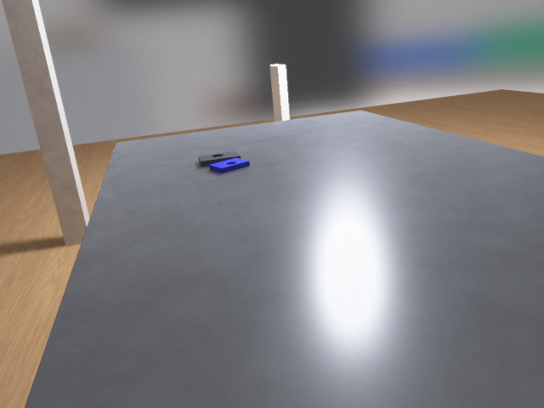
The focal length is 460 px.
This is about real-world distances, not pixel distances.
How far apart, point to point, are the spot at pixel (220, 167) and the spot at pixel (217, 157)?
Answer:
~0.088 m
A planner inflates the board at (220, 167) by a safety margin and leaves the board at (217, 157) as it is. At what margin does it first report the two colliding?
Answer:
~0.006 m
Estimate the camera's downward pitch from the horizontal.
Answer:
~19°
